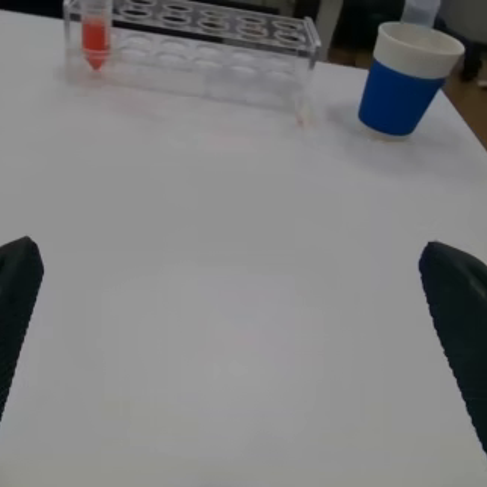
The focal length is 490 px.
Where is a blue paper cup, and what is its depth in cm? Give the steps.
Location: (418, 53)
Endpoints: (369, 72), (437, 89)
Span in pixels = sqrt((437 - 369)**2 + (89 - 72)**2) = 70 px
True span ~ 6.4 cm
Depth = focal length * true span / span in pixels = 490 * 6.4 / 70 = 44.8 cm
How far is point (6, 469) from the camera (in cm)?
21.8
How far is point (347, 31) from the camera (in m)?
2.872
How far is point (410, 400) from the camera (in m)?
0.275
